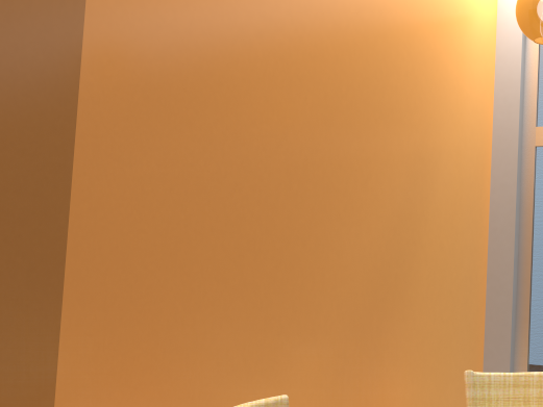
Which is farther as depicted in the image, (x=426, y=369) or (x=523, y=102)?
(x=523, y=102)

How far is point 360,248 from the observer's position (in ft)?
16.8

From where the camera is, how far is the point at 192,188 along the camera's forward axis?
12.9ft

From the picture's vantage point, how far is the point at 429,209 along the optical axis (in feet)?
19.2

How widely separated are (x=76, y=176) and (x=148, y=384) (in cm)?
91

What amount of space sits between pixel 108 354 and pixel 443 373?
3085 mm

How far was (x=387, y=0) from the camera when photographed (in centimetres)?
536

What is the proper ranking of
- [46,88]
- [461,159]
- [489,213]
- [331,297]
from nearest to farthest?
[46,88] → [331,297] → [461,159] → [489,213]

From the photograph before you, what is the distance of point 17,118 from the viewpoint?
10.4 feet

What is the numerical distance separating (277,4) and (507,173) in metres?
2.84

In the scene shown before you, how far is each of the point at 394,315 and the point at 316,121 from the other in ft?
4.58

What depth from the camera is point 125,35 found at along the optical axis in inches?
142

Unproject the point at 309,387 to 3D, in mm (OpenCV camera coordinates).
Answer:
(191, 936, 4689)

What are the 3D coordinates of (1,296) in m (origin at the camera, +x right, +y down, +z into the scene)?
(-0.90, 0.31, 3.13)

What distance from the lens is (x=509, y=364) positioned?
6474mm

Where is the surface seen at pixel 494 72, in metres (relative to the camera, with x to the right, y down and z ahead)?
(1.64, -0.97, 6.75)

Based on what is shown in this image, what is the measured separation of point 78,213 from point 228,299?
3.20 ft

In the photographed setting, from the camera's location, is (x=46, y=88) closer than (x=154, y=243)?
Yes

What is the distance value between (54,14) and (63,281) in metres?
0.95

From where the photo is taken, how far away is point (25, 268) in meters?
3.21

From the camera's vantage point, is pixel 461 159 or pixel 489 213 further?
pixel 489 213

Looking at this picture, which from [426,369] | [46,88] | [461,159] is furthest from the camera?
[461,159]

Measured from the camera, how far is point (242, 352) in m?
4.22
